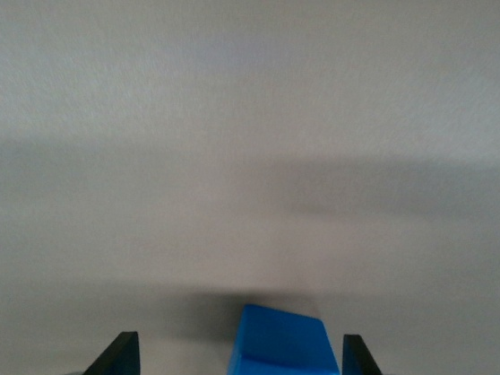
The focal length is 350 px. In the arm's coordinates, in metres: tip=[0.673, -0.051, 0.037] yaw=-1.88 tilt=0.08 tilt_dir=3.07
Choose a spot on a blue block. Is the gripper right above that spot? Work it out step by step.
Blue block: pixel (278, 371)
Where the gripper would land: (244, 339)
Error right in the picture ~ 0.016 m
Error up in the picture ~ -0.011 m
Picture right, in the arm's axes = (cos(yaw), sin(yaw)) = (cos(-1.88), sin(-1.88)) = (-0.304, -0.953)
Picture up, in the arm's axes = (-sin(yaw), cos(yaw)) = (0.953, -0.304)
Move = error right * picture right + error up * picture up = 0.016 * (-0.304, -0.953) + (-0.011) * (0.953, -0.304) = (-0.015, -0.012) m
New position = tip + move = (0.673, -0.051) + (-0.015, -0.012) = (0.658, -0.063) m
Distance to move = sqrt((-0.015)**2 + (-0.012)**2) = 0.019 m
Lined up (within 0.02 m)? 0.019 < 0.02, so yes
